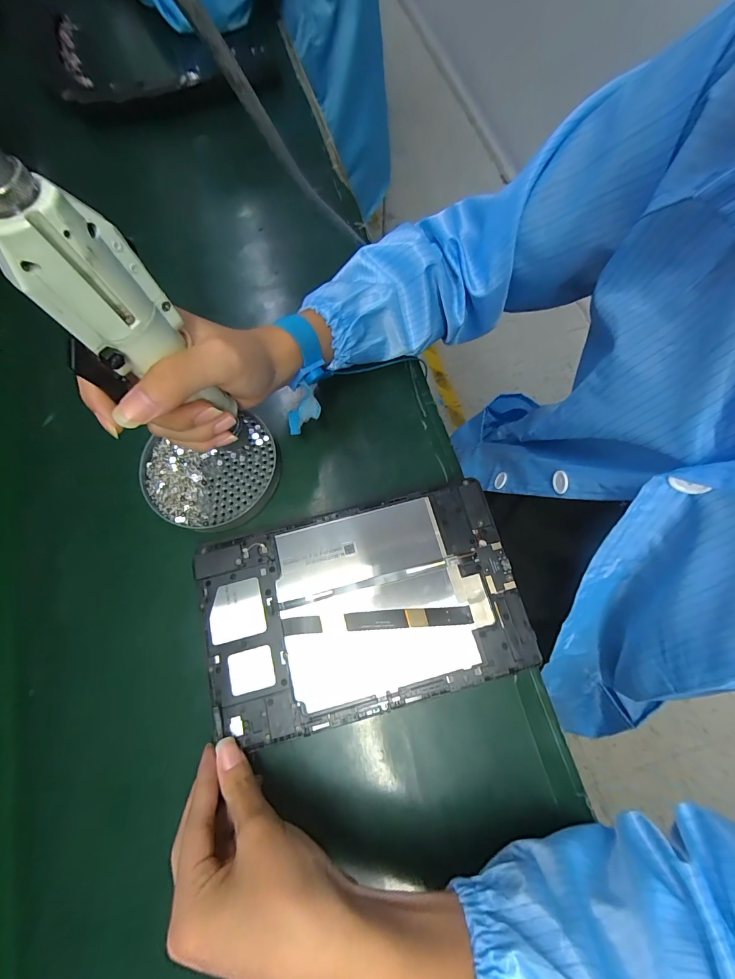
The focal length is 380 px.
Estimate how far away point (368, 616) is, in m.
0.282
